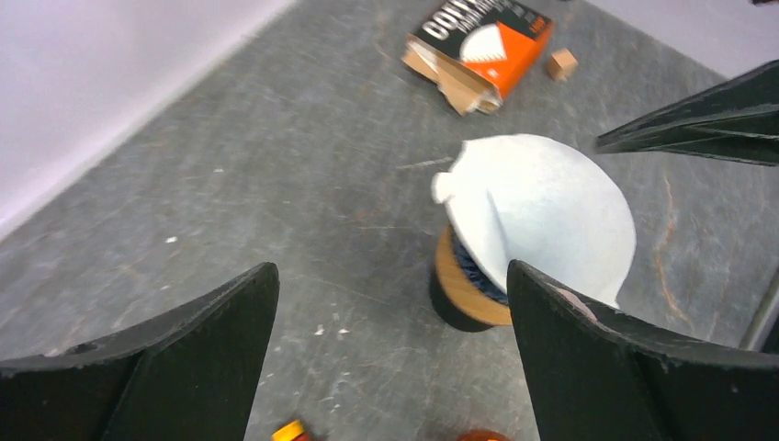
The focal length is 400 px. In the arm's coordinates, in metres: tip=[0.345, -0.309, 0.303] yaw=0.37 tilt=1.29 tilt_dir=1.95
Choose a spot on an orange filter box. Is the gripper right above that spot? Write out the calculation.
Orange filter box: pixel (479, 41)
Going straight down, the gripper lands at: (396, 349)
Error right in the picture: about 0.105 m
Error up in the picture: about 0.354 m
Picture right, in the arm's axes = (cos(yaw), sin(yaw)) = (cos(0.37), sin(0.37)) = (0.932, 0.362)
Picture up, in the arm's axes = (-sin(yaw), cos(yaw)) = (-0.362, 0.932)
Move = error right * picture right + error up * picture up = 0.105 * (0.932, 0.362) + 0.354 * (-0.362, 0.932) = (-0.030, 0.368) m
Target = tip + move = (0.345, -0.309) + (-0.030, 0.368) = (0.315, 0.059) m
Length of the move = sqrt((-0.030)^2 + 0.368^2) = 0.369 m
Lined up (within 0.02 m)? 0.369 >= 0.02, so no
